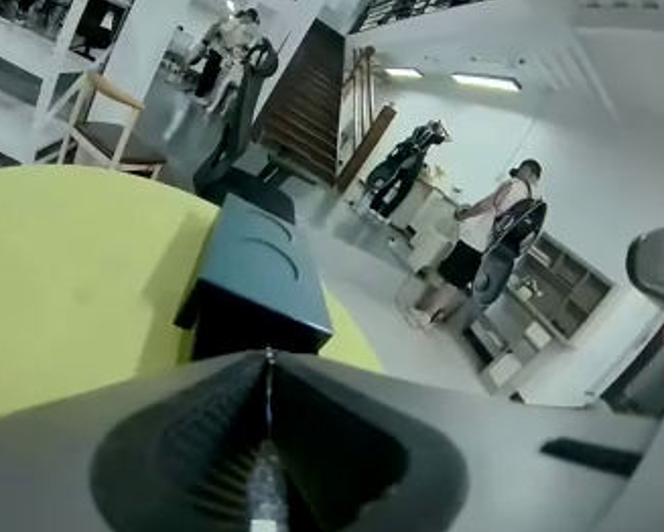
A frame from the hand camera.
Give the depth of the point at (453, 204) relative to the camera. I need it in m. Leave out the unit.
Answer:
3.38
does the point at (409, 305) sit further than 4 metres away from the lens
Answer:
no
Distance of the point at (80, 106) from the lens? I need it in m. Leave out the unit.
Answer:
0.85
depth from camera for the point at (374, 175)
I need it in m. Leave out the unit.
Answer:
3.57
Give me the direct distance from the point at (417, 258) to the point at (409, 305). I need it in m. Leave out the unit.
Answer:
0.41
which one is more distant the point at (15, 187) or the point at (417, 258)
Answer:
point at (417, 258)
